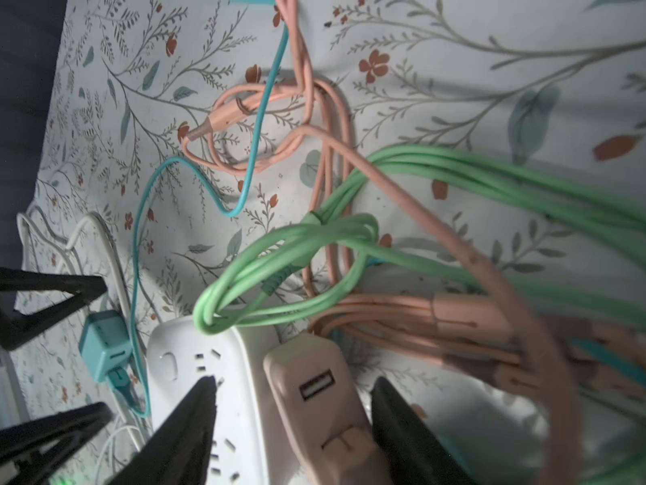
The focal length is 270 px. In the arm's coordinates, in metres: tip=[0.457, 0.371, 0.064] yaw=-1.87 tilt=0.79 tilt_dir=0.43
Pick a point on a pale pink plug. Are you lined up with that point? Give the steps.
Pale pink plug: at (322, 399)
Spot straight below the gripper: (292, 389)
Error right in the image ≈ 0.008 m
Error up in the image ≈ -0.004 m
Image right, in the arm's axes = (cos(yaw), sin(yaw)) = (cos(-1.87), sin(-1.87)) = (-0.295, -0.956)
Image up, in the arm's axes = (-sin(yaw), cos(yaw)) = (0.956, -0.295)
Move = error right * image right + error up * image up = 0.008 * (-0.295, -0.956) + (-0.004) * (0.956, -0.295) = (-0.006, -0.006) m
New position = tip + move = (0.457, 0.371) + (-0.006, -0.006) = (0.451, 0.365) m
Length of the move = sqrt((-0.006)^2 + (-0.006)^2) = 0.008 m
Lined up (within 0.02 m)? 0.008 < 0.02, so yes
